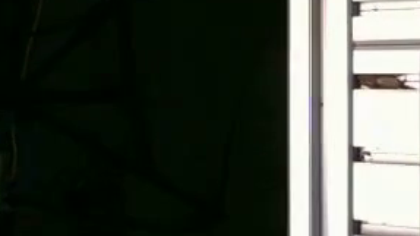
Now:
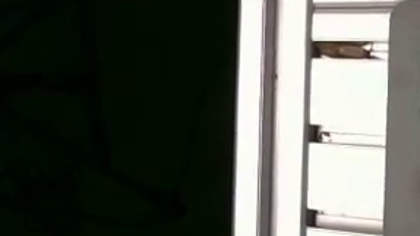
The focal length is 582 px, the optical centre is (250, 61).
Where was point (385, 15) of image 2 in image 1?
[417, 51]
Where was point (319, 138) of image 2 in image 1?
[361, 157]
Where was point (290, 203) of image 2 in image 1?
[338, 214]
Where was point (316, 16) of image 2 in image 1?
[356, 53]
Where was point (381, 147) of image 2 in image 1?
[416, 164]
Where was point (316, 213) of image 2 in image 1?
[361, 223]
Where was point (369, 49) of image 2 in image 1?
[403, 79]
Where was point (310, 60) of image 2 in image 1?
[352, 91]
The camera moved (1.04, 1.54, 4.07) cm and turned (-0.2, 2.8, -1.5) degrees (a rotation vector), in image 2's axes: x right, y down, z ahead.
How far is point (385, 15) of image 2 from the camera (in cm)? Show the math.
Match in image 1: (417, 51)
Lens distortion: small
Corrected for the turn = (417, 51) rotated by (0.2, -2.8, 1.5) degrees = (387, 53)
Disparity in y = 53 - 15 = 38 px
Pixels from centre = 53 - 61 = -8 px
Depth = (focal length · move down - pixels from centre · move ahead) / disparity = (582 · 1.54 - (-8) · 4.07) / 38 = (896.28 - (-32.56)) / 38 = 928.84 / 38 = 24.4 cm
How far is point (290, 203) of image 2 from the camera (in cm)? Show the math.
Match in image 1: (338, 214)
Lens distortion: small
Corrected for the turn = (338, 214) rotated by (0.2, -2.8, 1.5) degrees = (305, 213)
Disparity in x = 305 - 290 = 15 px
Pixels from centre = 305 - 250 = 55 px
Depth = (focal length · move right - pixels from centre · move ahead) / disparity = (582 · 1.04 - 55 · 4.07) / 15 = (605.28 - 223.85) / 15 = 381.43 / 15 = 25.4 cm
